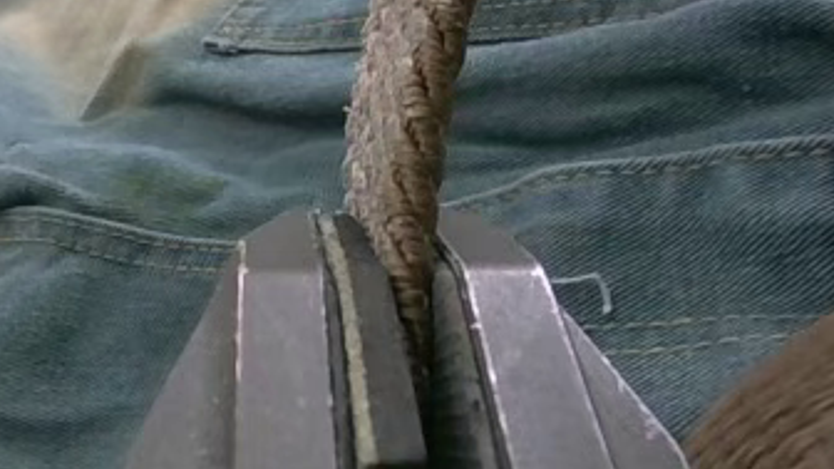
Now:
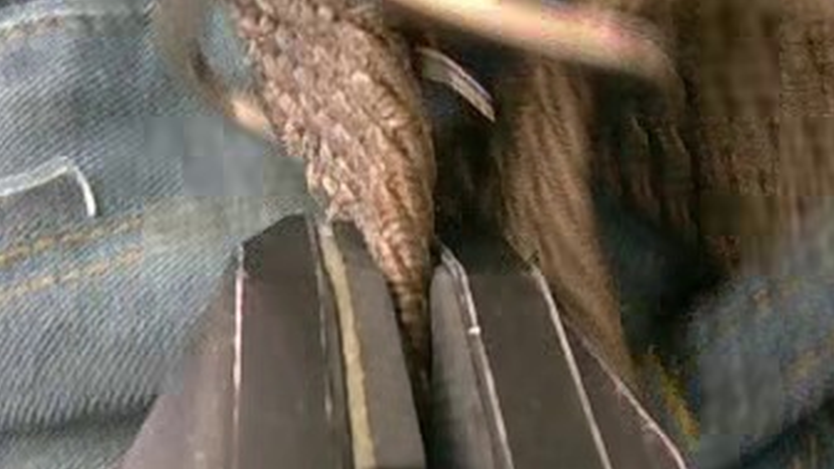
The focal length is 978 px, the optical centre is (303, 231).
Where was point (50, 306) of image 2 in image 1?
hidden
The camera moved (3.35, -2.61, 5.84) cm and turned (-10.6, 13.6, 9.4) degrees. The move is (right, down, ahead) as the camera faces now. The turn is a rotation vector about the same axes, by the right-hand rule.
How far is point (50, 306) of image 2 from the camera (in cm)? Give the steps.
Match in image 1: hidden, so can't triangulate
Estimated depth ≈ 14.1 cm
